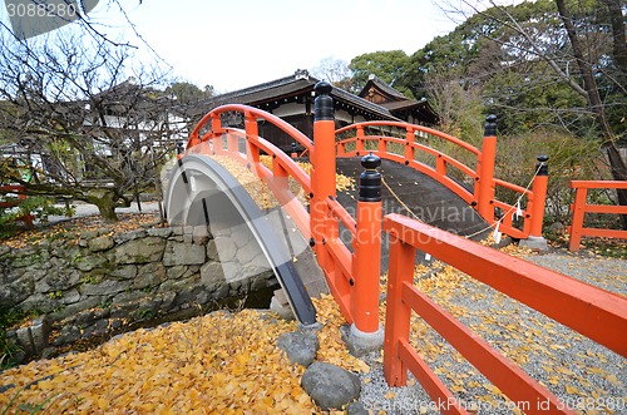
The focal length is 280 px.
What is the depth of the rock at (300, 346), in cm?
224.8
